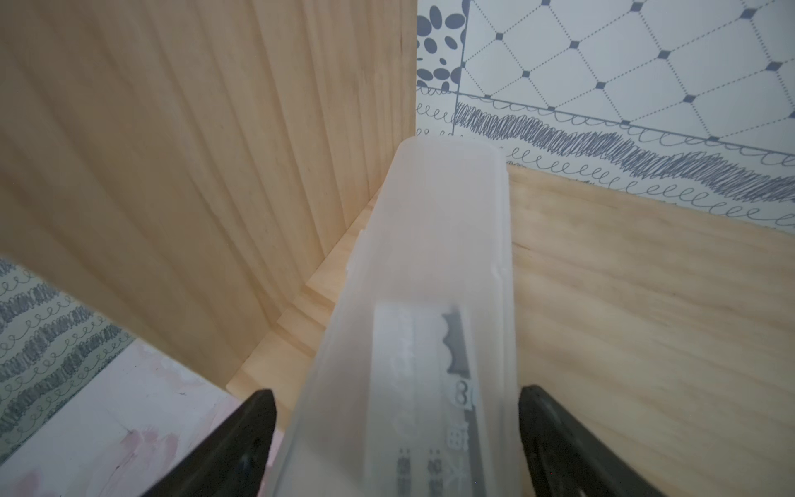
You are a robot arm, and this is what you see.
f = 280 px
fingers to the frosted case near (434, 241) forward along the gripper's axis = 6cm
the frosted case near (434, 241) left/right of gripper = right
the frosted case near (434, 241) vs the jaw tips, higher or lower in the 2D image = higher
